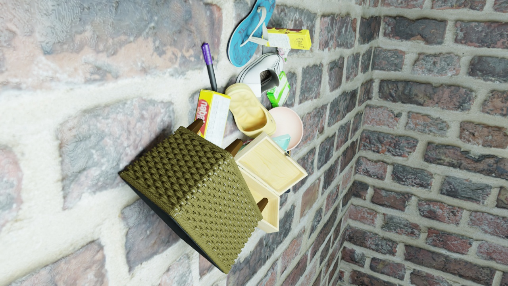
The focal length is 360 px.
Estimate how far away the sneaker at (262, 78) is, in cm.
111.3
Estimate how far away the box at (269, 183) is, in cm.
111.2
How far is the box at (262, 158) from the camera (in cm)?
115.1
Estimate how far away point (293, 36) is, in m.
1.091
